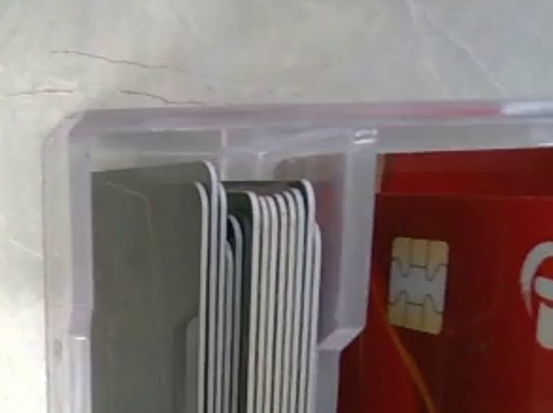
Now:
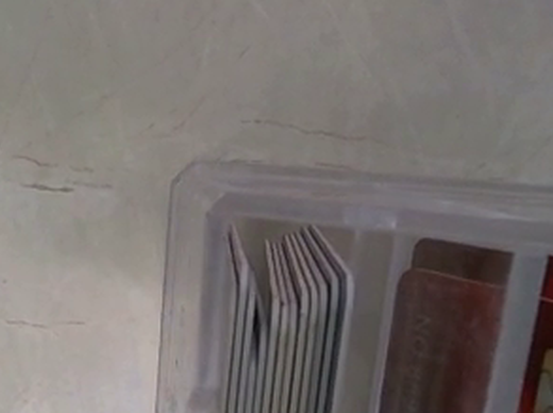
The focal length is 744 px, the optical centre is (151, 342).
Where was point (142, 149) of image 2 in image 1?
out of view
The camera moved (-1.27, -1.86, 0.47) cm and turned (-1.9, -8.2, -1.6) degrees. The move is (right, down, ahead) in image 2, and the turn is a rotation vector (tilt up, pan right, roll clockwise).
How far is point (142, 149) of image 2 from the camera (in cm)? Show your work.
Same point in image 1: out of view, so can't triangulate
Depth by eye ≈ 13.2 cm
